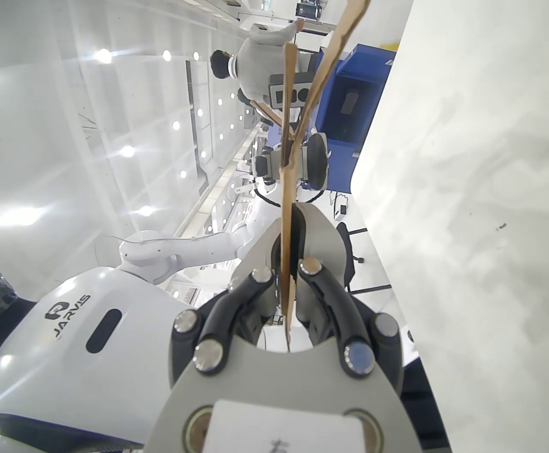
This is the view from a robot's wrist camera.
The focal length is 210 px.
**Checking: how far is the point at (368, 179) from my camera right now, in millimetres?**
About 561 mm.

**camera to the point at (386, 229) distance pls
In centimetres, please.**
It's 43.6 cm away.

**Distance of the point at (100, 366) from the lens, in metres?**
About 0.262 m.

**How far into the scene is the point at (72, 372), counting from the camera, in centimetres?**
Its depth is about 24.0 cm.

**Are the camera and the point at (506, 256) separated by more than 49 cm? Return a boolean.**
False

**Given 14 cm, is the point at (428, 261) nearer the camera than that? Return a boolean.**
False

